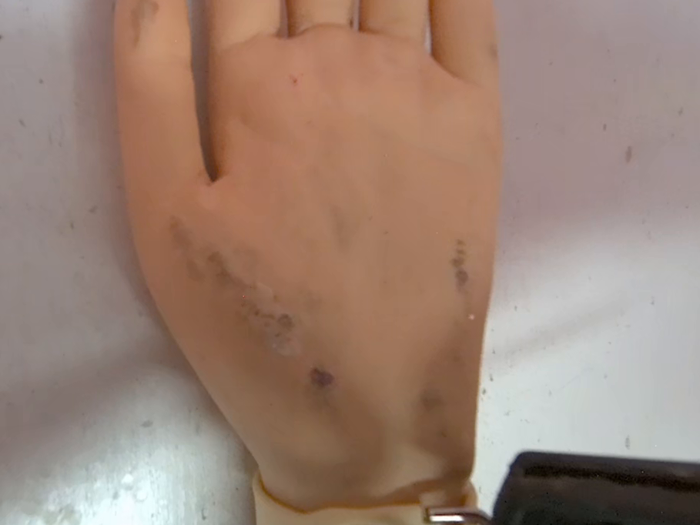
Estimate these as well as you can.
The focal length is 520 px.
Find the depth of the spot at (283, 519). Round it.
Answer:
It's about 12 centimetres away.
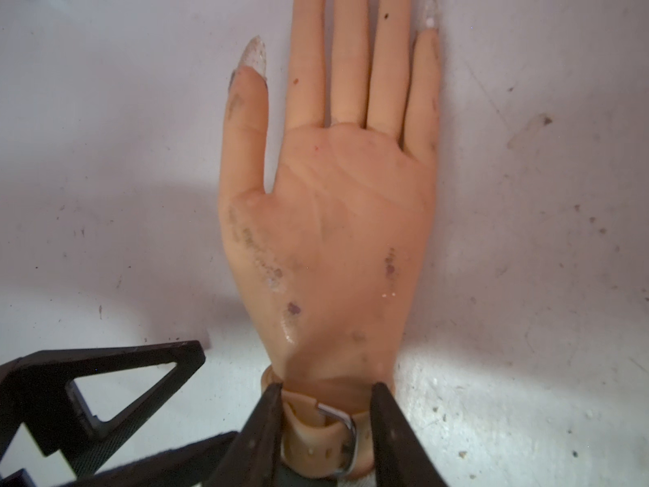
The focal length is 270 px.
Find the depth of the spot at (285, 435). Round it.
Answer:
It's about 9 centimetres away.
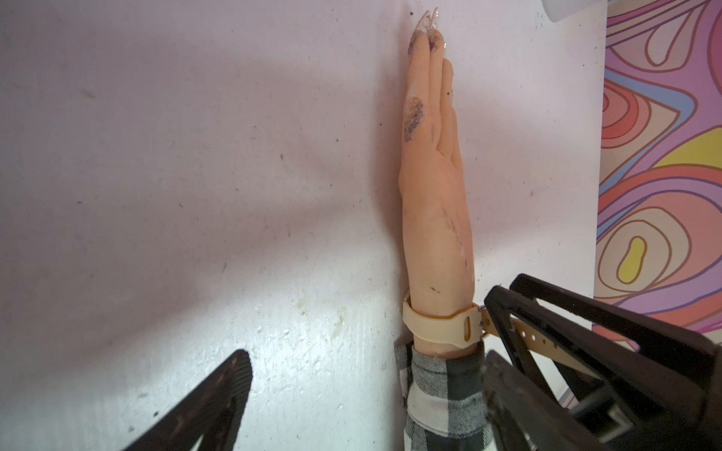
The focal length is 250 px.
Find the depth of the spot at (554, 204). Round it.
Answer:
It's about 36 centimetres away.
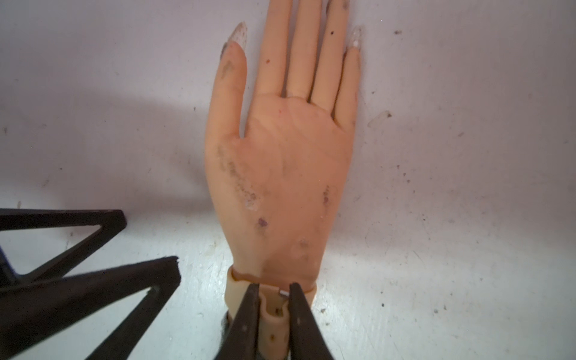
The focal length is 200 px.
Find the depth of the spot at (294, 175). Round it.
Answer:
It's about 11 centimetres away.
